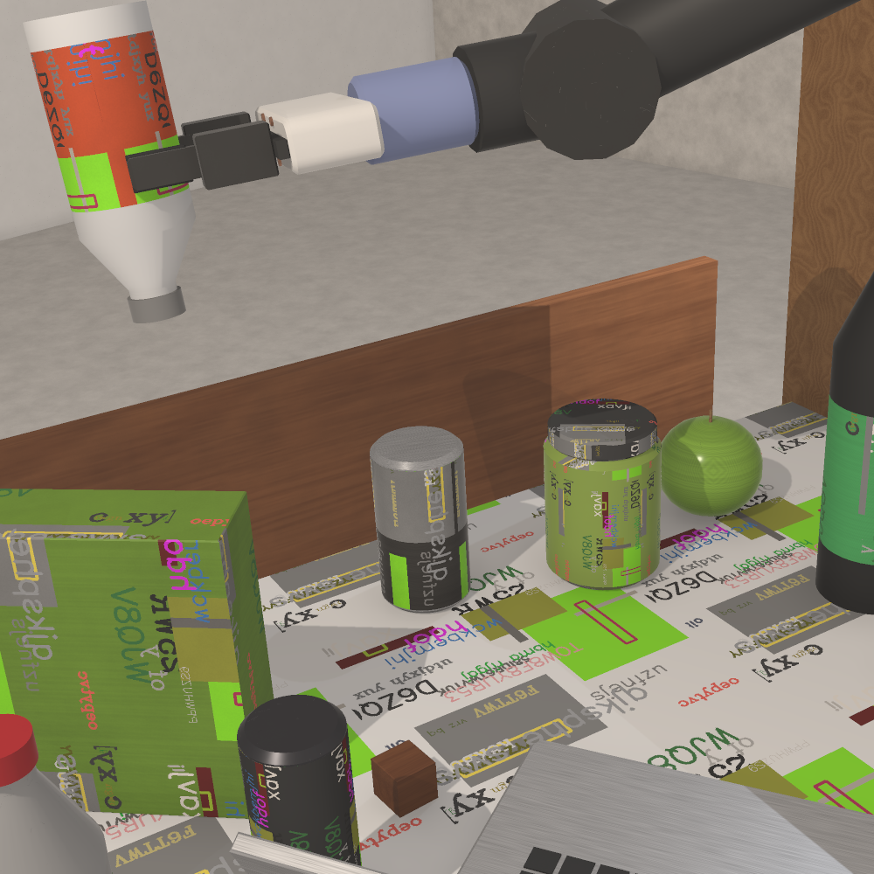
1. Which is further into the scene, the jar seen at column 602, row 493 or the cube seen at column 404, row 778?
The jar
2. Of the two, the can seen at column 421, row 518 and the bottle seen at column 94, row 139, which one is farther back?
The can
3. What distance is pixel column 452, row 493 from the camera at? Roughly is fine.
94 centimeters
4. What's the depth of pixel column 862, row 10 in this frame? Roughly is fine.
107 centimeters
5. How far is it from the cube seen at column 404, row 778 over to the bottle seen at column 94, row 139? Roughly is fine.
39 centimeters
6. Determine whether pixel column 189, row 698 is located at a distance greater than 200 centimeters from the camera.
Nope
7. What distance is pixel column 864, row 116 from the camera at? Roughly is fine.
110 centimeters
